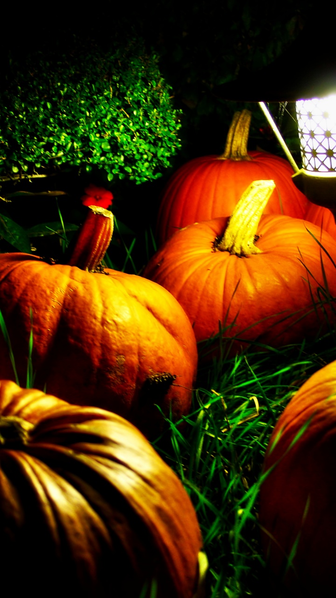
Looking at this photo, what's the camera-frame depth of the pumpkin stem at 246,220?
109.4 cm.
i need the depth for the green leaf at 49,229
111.7 cm.
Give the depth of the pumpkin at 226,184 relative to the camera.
131.3 cm.
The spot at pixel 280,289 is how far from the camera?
105.3 cm.
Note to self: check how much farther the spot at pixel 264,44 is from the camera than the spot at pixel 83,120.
23.5 cm.
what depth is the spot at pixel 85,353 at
87.6 cm.
